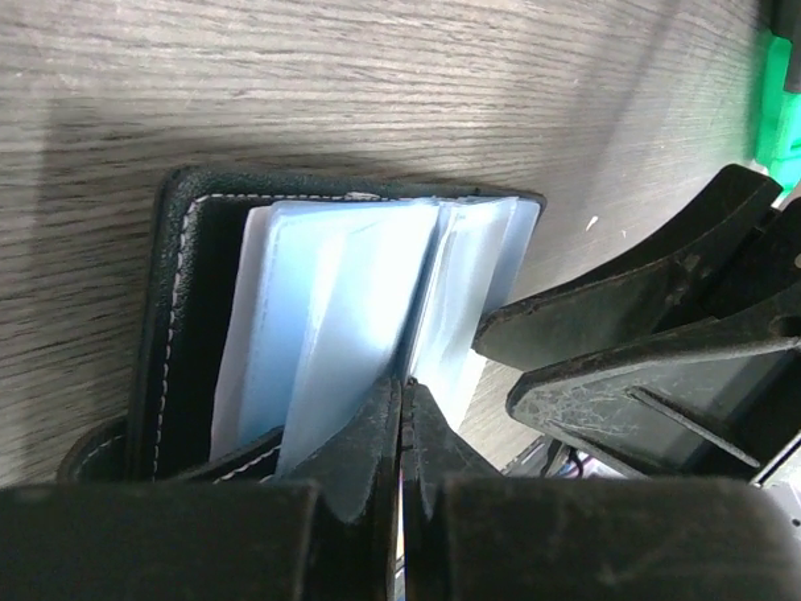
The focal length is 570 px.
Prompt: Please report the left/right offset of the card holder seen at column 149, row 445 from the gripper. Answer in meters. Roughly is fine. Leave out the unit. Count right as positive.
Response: -0.05

